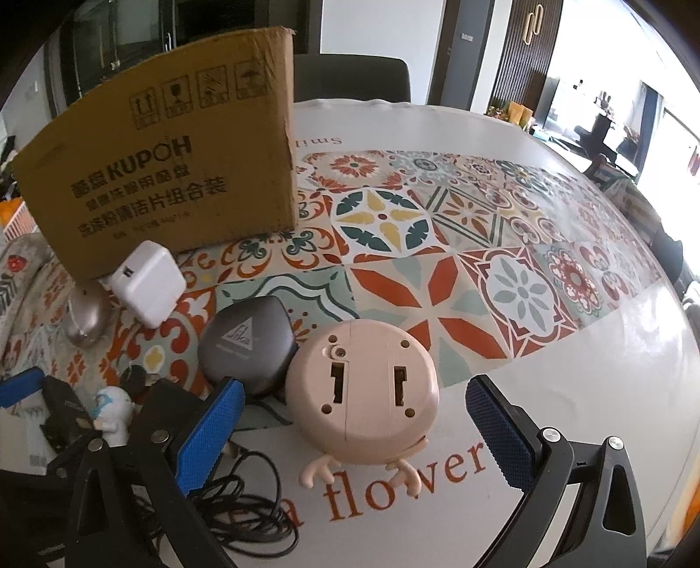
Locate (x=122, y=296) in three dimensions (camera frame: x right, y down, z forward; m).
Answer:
(-0.137, -0.002, 0.116)

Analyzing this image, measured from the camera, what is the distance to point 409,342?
123 mm

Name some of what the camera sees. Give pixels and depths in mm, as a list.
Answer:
- pink round toy [363,389]: 105 mm
- grey pouch [245,345]: 122 mm

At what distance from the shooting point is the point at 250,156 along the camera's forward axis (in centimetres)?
14.1

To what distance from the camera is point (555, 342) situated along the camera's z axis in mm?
164

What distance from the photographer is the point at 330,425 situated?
9.5 cm

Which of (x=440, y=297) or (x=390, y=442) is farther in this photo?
(x=440, y=297)

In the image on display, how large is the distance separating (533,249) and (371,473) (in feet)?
0.806

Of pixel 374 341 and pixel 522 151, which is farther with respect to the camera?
pixel 522 151

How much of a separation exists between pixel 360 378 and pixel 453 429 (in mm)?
68

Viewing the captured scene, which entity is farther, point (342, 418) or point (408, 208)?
point (408, 208)

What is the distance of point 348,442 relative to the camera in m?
0.093

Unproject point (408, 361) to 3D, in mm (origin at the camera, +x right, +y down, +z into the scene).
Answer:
(24, 27, 116)

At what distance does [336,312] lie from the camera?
16.7cm

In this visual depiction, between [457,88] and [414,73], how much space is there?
2.283m

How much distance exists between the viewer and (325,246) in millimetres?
199

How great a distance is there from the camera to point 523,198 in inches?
11.12

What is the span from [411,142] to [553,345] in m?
0.326
